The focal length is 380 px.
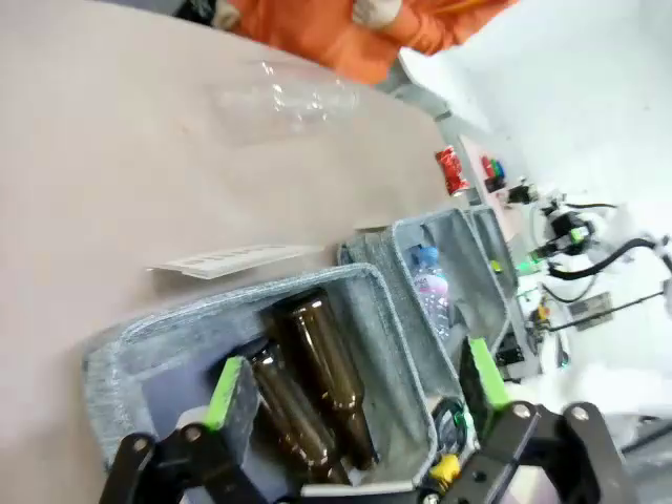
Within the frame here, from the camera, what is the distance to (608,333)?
2489 millimetres

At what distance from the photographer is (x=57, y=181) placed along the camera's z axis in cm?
22.6

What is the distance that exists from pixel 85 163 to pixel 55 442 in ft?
0.677

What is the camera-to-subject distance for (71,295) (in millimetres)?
218

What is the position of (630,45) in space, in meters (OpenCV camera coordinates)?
(2.044, -1.473, 1.759)

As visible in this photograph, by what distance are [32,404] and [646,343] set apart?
11.393 ft

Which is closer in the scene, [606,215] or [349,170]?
[349,170]

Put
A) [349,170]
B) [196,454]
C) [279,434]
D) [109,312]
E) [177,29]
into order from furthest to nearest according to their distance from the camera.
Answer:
[349,170] > [177,29] > [279,434] > [109,312] > [196,454]

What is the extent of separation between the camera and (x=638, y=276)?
2.268 metres

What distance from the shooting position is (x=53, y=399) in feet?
0.603

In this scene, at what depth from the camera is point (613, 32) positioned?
5.891 ft

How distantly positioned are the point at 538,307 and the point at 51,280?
2.233 meters

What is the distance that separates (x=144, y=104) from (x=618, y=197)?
281.5 cm

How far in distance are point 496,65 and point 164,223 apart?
286.6cm

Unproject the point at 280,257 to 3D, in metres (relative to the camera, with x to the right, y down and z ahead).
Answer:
(-0.046, 0.000, 0.317)

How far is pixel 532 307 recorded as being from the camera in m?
1.853

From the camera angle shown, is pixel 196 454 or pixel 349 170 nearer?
pixel 196 454

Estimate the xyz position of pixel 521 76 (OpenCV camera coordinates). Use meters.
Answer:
(1.353, -1.327, 2.339)

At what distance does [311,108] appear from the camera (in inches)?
21.00

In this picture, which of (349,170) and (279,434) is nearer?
(279,434)

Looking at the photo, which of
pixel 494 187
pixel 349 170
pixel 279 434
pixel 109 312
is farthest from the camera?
pixel 494 187

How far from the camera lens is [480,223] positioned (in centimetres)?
92.4

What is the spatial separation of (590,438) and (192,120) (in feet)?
1.288
